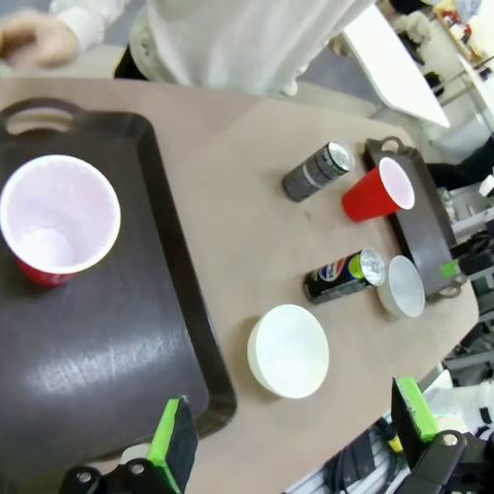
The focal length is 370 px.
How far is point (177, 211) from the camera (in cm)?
45.3
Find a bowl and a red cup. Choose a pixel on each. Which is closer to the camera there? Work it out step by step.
Bowl: pixel (288, 345), depth ~ 43.7 cm
Red cup: pixel (384, 192), depth ~ 59.0 cm
Comparison: 43.7 < 59.0
Closer to the camera: bowl
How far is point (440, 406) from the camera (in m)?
0.839
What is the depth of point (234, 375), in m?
0.427
